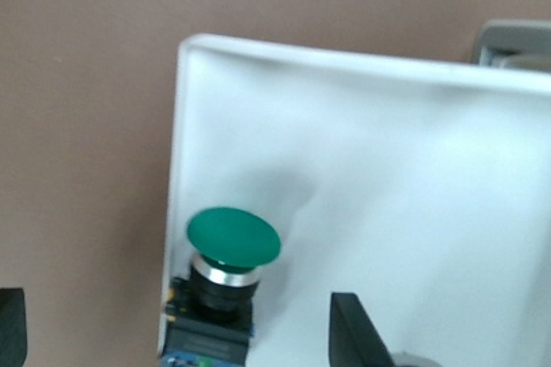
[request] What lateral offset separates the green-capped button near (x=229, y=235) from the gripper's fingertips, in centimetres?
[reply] 1.7 centimetres right.
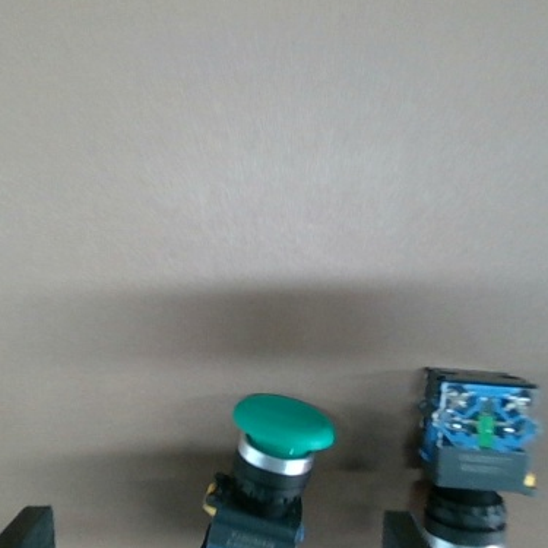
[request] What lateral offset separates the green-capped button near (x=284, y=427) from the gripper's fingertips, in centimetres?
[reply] 2.0 centimetres right.
